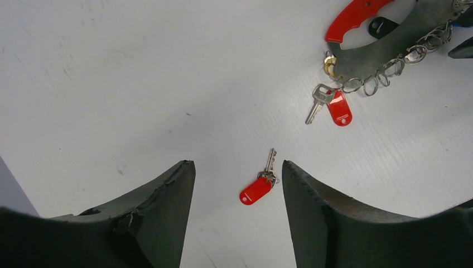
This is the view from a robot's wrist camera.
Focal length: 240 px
the red key at (339, 108) est. width:
0.023 m.
est. length of the red key at (339, 108):
0.039 m.
the red key at (339, 108) distance from viewpoint:
0.300 m.
camera range to the red-headed key at (261, 186):
0.322 m.
